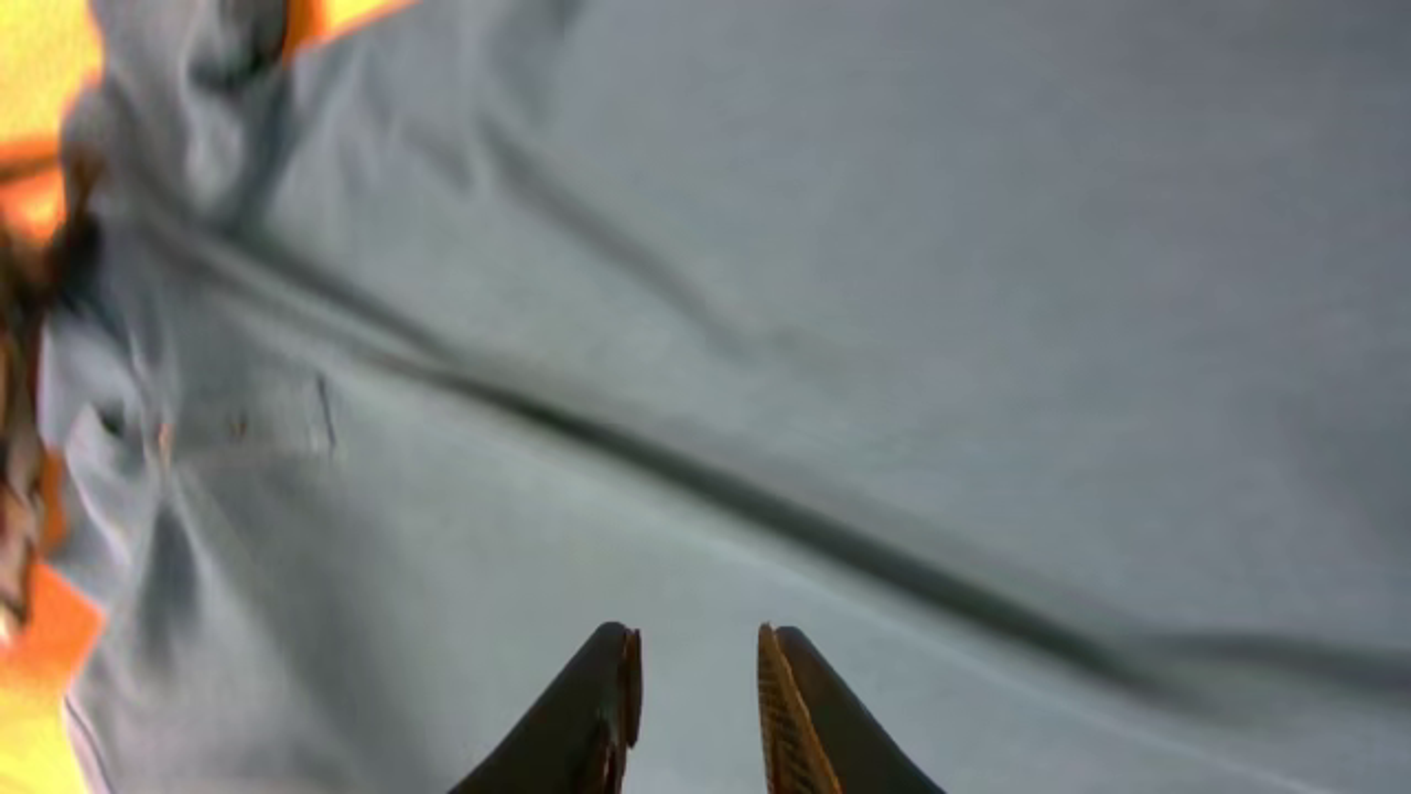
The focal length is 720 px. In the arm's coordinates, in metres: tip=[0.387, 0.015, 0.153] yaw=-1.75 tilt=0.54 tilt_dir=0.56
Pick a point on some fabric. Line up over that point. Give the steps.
Fabric: pixel (684, 318)
Where the gripper would land: (878, 481)
Offset right in the image ≈ -0.073 m
Offset up in the image ≈ 0.058 m
Image right, in the arm's axes = (cos(yaw), sin(yaw)) = (cos(-1.75), sin(-1.75)) = (-0.178, -0.984)
Image up, in the arm's axes = (-sin(yaw), cos(yaw)) = (0.984, -0.178)
Move = offset right × image right + offset up × image up = -0.073 × (-0.178, -0.984) + 0.058 × (0.984, -0.178) = (0.070, 0.062) m
Goal = tip + move = (0.387, 0.015) + (0.070, 0.062) = (0.457, 0.077) m
Length of the move = √(0.070² + 0.062²) = 0.094 m
Lined up before moving (within 0.02 m)? 0.094 ≥ 0.02, so no
